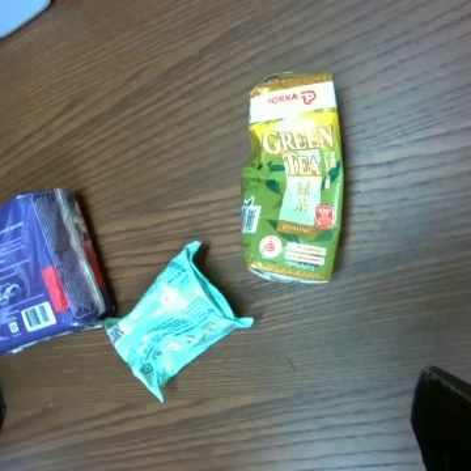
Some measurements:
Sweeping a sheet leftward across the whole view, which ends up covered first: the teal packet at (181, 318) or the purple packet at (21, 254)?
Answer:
The teal packet
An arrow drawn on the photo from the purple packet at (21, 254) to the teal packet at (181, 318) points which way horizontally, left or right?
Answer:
Right
